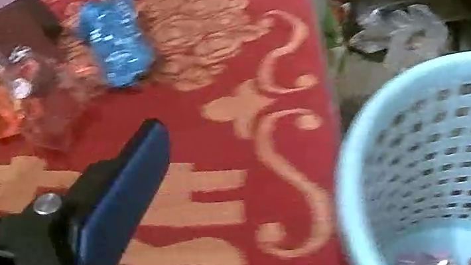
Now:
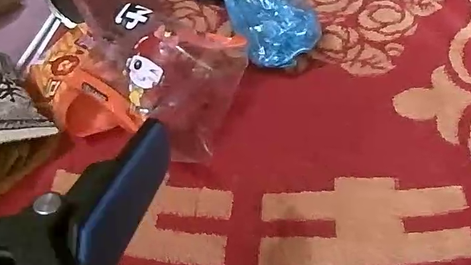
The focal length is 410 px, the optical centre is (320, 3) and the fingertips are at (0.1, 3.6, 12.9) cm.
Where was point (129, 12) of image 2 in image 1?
[17, 51]
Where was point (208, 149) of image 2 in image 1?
[68, 145]
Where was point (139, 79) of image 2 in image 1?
[17, 93]
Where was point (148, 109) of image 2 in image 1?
[24, 115]
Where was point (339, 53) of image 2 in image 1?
[175, 75]
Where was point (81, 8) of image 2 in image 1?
out of view
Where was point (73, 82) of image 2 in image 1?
out of view
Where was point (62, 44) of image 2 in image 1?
out of view
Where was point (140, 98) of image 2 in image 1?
[19, 108]
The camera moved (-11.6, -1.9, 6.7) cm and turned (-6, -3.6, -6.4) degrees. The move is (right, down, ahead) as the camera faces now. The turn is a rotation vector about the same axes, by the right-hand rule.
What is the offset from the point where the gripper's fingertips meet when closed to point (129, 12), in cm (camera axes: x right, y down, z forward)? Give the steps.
In image 1: (17, 51)
Lens distortion: too large to triangulate
Estimated depth ≈ 19.3 cm
Right of the camera ≈ -9.8 cm
Down from the camera ≈ 0.4 cm
Offset = (right, down, depth) - fingertips = (-9.8, 0.4, 19.3) - (0.1, 3.6, 12.9) = (-9.9, -3.2, 6.4) cm
Would closing now pinch that exact spot? no
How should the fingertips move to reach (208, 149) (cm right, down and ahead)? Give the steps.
In image 1: (68, 145)
Lens distortion: too large to triangulate
Estimated depth ≈ 20.0 cm
Right of the camera ≈ -5.9 cm
Down from the camera ≈ 7.6 cm
Offset = (right, down, depth) - fingertips = (-5.9, 7.6, 20.0) - (0.1, 3.6, 12.9) = (-6.0, 4.0, 7.1) cm
Would closing now pinch that exact spot? no
